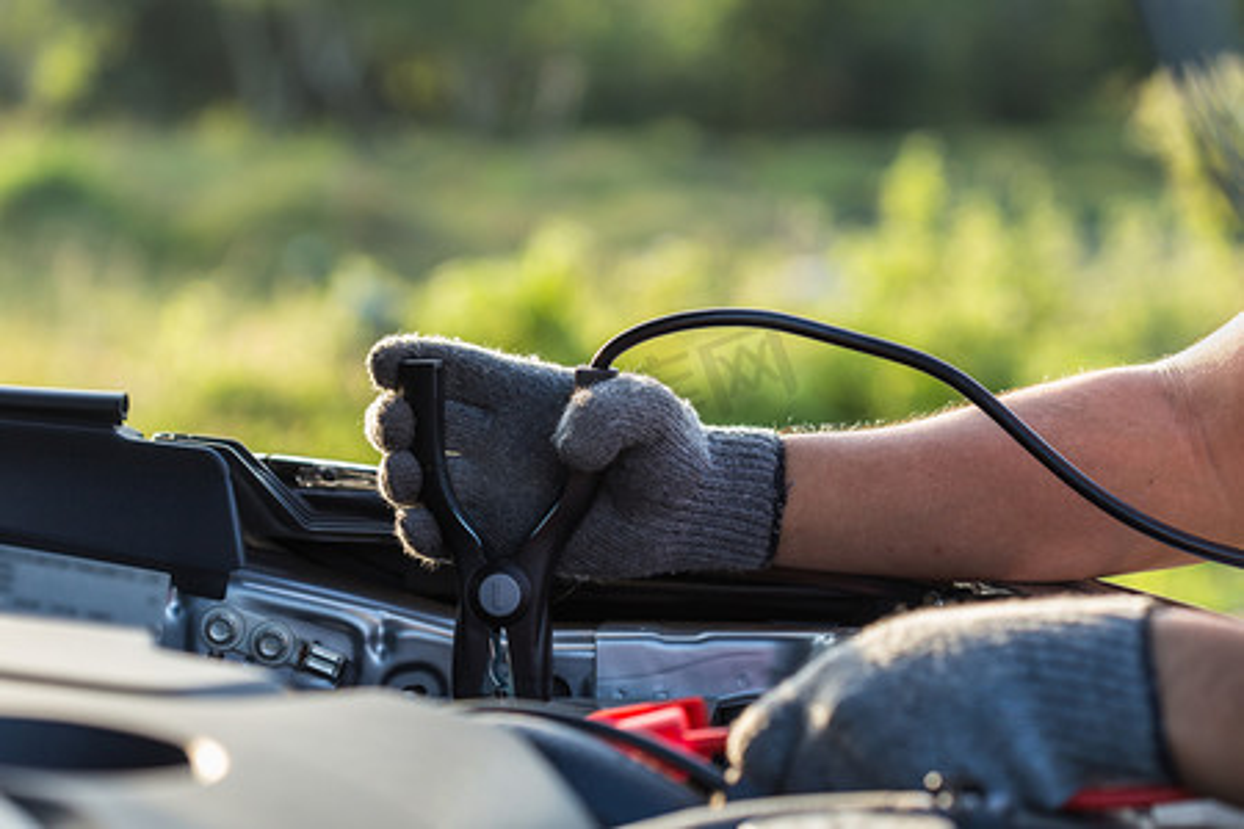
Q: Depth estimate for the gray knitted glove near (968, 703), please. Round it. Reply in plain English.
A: It's 100 cm away.
